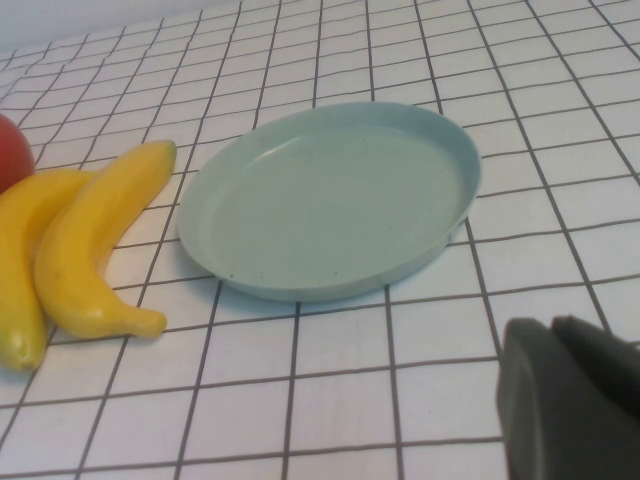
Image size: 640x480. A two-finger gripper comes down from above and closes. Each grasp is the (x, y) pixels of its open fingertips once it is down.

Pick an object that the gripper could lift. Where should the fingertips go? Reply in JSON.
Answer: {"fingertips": [[197, 302], [242, 254]]}

